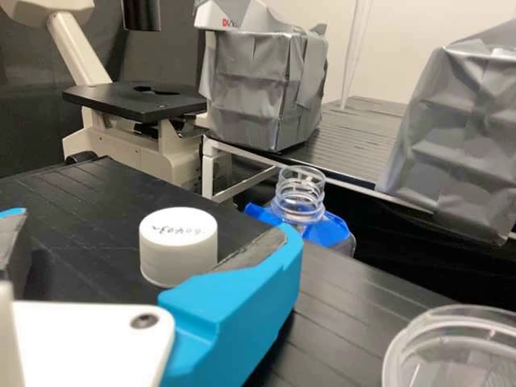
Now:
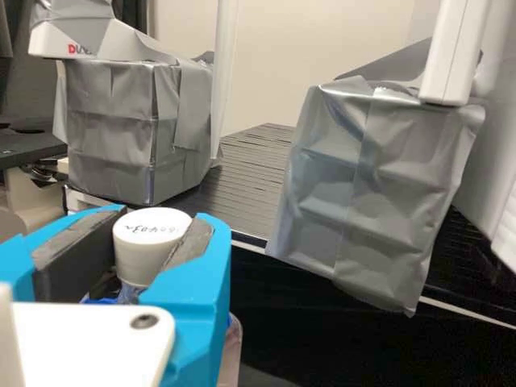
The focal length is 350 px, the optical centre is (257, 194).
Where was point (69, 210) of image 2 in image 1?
[204, 155]
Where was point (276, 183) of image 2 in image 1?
[371, 143]
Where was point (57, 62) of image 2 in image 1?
[208, 34]
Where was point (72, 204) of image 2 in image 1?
[207, 150]
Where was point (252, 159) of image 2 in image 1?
[346, 124]
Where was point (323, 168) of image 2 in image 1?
[439, 116]
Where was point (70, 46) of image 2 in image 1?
[224, 20]
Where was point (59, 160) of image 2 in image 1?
[197, 116]
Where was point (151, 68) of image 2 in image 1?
[289, 37]
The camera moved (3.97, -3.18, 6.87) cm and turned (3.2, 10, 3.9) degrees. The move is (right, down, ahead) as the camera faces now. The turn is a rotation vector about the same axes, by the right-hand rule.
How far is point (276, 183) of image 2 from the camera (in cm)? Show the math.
Match in image 1: (371, 143)
Lens distortion: small
Corrected for the turn = (371, 143) rotated by (-3.2, -10, -3.9) degrees = (303, 159)
Disparity in x = 303 - 276 = 27 px
Pixels from centre = 303 - 257 = 46 px
Depth = (focal length * move right - pixels from centre * move ahead) / disparity = (350 * 3.97 - 46 * 6.87) / 27 = (1389.5 - 316.02) / 27 = 1073.48 / 27 = 39.8 cm
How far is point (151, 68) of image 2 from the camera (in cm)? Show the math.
Match in image 1: (289, 37)
Lens distortion: small
Corrected for the turn = (289, 37) rotated by (-3.2, -10, -3.9) degrees = (218, 60)
Disparity in x = 218 - 151 = 67 px
Pixels from centre = 218 - 257 = -39 px
Depth = (focal length * move right - pixels from centre * move ahead) / disparity = (350 * 3.97 - (-39) * 6.87) / 67 = (1389.5 - (-267.93)) / 67 = 1657.43 / 67 = 24.7 cm
